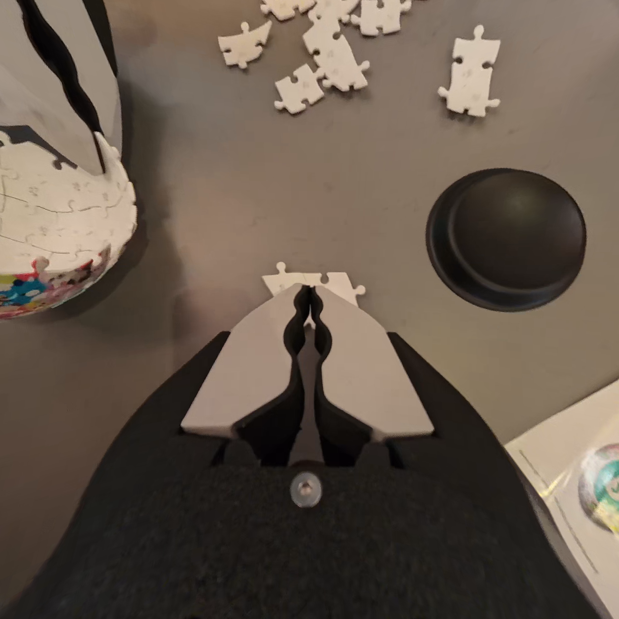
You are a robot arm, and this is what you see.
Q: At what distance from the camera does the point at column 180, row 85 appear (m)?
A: 0.191
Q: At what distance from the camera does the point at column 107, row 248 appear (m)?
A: 0.132
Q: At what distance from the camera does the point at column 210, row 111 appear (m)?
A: 0.187
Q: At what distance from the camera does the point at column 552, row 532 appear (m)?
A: 0.139
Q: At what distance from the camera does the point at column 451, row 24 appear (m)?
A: 0.182
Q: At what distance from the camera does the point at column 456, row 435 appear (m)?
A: 0.062
